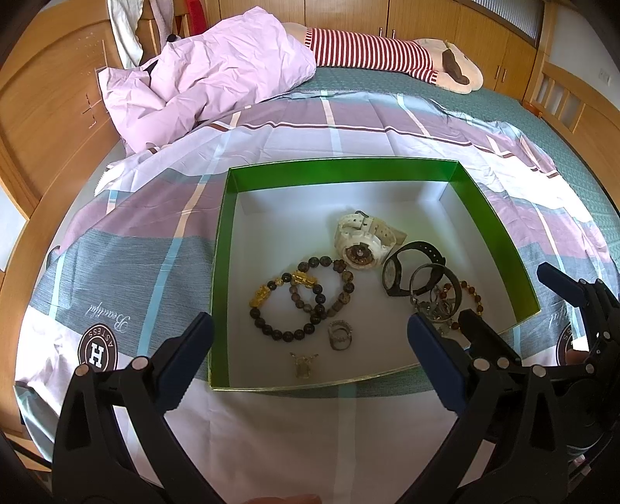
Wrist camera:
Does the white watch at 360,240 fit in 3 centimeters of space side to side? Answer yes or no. no
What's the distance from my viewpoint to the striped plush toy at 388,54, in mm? approx. 653 millimeters
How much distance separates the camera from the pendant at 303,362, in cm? approx. 18.7 centimeters
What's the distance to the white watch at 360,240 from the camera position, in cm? approx. 21.4 centimeters
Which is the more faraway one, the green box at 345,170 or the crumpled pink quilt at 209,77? the crumpled pink quilt
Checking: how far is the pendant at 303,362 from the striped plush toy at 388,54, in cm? approx. 100.2 centimeters
